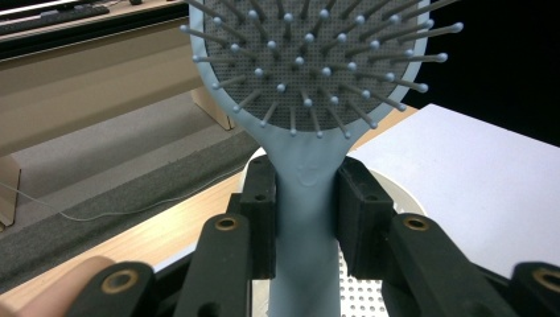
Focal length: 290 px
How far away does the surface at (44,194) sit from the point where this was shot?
153.3 centimeters.
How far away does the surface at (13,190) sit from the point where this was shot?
152.1 centimeters.
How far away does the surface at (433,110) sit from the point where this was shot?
50.4 centimeters.
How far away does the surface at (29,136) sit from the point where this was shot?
126.2 centimeters.
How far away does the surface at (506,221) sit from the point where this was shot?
32.0 centimeters.
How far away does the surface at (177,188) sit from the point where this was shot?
147.7 centimeters.
